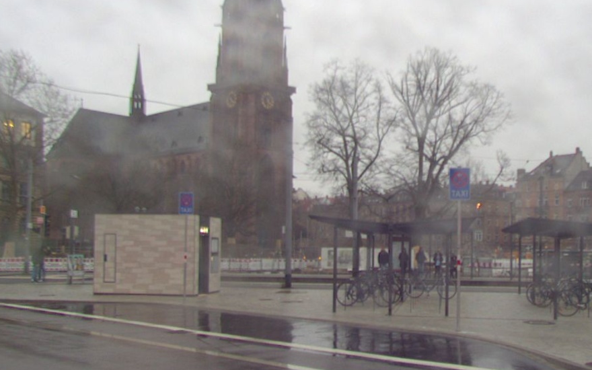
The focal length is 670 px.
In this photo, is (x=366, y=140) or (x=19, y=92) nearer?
(x=366, y=140)

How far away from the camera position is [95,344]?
78.6ft

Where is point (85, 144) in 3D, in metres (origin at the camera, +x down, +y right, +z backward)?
(-3.70, -20.46, -69.42)

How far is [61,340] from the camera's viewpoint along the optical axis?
12.2 m

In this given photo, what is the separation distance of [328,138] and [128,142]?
30093 mm

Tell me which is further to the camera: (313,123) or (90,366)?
(313,123)

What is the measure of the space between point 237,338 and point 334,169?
51452 millimetres

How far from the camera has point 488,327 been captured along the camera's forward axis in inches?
568

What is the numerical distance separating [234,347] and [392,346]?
8920mm

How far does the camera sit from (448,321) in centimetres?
1615

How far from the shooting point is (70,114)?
71.6 metres

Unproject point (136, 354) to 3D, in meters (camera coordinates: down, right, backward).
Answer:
(5.72, -5.44, -23.63)

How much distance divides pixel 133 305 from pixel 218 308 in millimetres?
2808

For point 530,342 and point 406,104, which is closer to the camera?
point 530,342

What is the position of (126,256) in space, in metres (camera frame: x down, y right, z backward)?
(2.47, -5.82, -24.17)

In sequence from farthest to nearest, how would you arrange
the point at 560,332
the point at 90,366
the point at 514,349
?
the point at 90,366 > the point at 560,332 > the point at 514,349

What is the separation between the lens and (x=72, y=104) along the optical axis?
71.4 meters

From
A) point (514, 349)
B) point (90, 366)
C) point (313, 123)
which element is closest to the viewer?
point (514, 349)

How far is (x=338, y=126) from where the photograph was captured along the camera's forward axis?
6623cm

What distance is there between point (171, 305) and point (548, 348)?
51.7 ft

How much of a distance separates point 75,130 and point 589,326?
60.4m

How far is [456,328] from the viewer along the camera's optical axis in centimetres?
1394

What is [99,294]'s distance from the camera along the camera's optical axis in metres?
24.3
